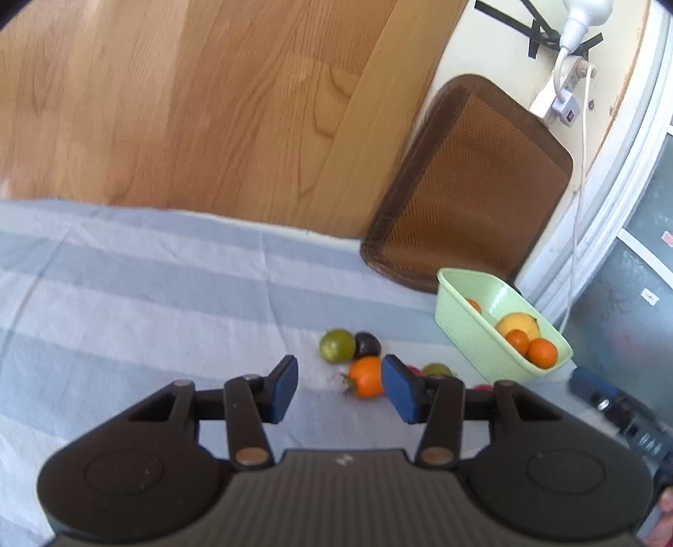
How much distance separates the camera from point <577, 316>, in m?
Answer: About 0.538 metres.
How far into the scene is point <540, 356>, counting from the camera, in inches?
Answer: About 11.2 inches.
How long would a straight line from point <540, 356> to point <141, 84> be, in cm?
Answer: About 53.1 centimetres.
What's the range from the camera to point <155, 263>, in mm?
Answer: About 250 millimetres.
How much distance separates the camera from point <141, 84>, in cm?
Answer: About 23.8 centimetres.
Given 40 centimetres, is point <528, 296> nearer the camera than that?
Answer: No.
